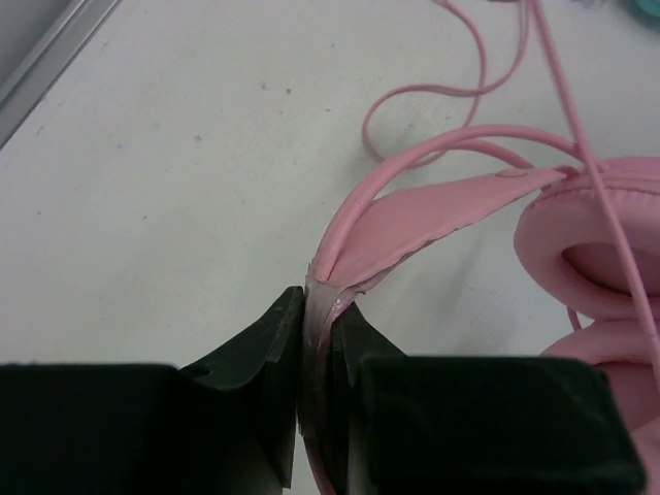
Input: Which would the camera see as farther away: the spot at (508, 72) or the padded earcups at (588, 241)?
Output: spot at (508, 72)
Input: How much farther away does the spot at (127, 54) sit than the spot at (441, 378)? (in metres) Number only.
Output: 0.394
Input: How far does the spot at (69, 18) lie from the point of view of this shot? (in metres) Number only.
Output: 0.447
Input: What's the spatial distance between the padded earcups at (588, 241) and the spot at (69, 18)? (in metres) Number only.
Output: 0.554
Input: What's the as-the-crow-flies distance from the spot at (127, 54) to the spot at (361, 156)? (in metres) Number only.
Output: 0.274
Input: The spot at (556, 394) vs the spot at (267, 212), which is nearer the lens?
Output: spot at (556, 394)
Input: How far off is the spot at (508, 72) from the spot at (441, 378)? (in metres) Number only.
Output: 0.488
